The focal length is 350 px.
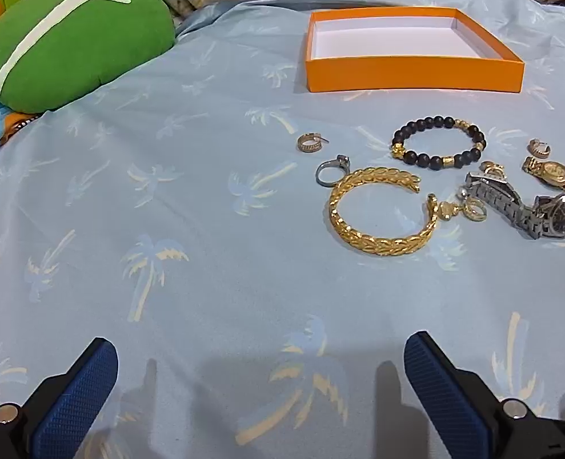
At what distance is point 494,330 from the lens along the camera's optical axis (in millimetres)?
124

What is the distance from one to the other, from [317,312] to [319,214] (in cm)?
6.0

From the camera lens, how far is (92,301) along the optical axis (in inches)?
6.62

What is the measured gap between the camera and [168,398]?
12.7 cm

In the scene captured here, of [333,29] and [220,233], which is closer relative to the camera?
[220,233]

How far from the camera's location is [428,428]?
0.104 meters

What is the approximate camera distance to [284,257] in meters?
0.171

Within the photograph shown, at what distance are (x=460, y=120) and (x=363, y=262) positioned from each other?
14.8 centimetres

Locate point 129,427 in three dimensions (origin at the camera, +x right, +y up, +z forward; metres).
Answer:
(-0.062, -0.082, 0.118)

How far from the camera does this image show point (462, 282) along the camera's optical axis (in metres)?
0.143

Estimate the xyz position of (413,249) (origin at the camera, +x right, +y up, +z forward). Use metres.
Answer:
(0.063, -0.009, 0.160)

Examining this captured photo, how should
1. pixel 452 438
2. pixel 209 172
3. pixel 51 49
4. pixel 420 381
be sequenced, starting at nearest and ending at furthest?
pixel 452 438 < pixel 420 381 < pixel 209 172 < pixel 51 49

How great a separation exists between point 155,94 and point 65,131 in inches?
4.73

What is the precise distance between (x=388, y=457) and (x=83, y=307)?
16.5cm

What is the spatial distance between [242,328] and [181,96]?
0.282 meters

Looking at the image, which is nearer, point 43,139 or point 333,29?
point 43,139

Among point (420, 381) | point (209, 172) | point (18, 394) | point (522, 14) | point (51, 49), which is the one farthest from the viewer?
point (51, 49)

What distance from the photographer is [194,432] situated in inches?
4.57

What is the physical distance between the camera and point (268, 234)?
0.599ft

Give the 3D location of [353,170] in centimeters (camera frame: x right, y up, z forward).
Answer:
(4.4, 3.6, 21.1)

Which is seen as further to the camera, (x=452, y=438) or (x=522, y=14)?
(x=522, y=14)

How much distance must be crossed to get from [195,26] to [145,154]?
1.461 ft

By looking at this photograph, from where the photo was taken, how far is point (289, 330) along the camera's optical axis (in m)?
0.142
